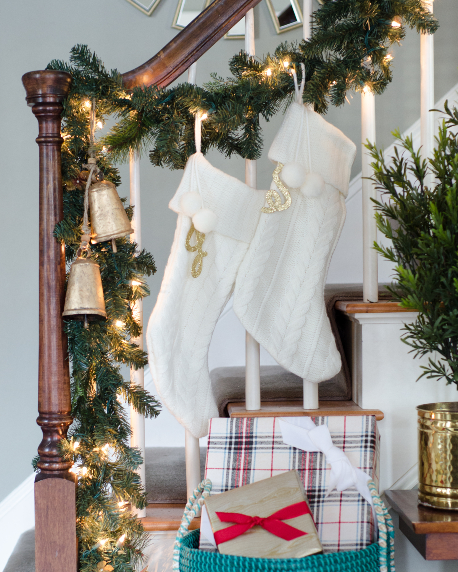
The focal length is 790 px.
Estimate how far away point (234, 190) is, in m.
1.542
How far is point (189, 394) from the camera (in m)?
1.555
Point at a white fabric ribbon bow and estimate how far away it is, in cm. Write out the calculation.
Location: (333, 455)
Opposite edges: (281, 418), (375, 519)
Size in pixels = sqrt((375 - 281)**2 + (519 - 418)**2) = 138 px
Physical size ~ 24.7 cm
Distance from the camera = focal length * physical size / size in pixels = 790 * 24.7 / 138 = 141.4 cm
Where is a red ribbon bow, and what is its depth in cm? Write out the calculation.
Location: (263, 522)
Opposite edges: (215, 532), (310, 513)
Size in pixels = sqrt((310 - 215)**2 + (532 - 513)**2) = 97 px
Physical size ~ 15.6 cm
Distance from the camera = focal length * physical size / size in pixels = 790 * 15.6 / 97 = 127.1 cm
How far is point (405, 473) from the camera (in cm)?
157.4
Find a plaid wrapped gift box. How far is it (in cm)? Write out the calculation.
Location: (273, 458)
Opposite edges: (208, 434), (370, 506)
Size in pixels = sqrt((370 - 208)**2 + (506 - 434)**2) = 177 px
Physical size ~ 32.0 cm
Distance from the camera = focal length * physical size / size in pixels = 790 * 32.0 / 177 = 142.8 cm
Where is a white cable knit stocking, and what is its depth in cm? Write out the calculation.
Location: (201, 292)
Opposite edges: (178, 420), (220, 171)
Size in pixels = sqrt((220 - 178)**2 + (420 - 171)**2) = 253 px
Physical size ~ 49.7 cm
Distance from the camera = focal length * physical size / size in pixels = 790 * 49.7 / 253 = 155.2 cm
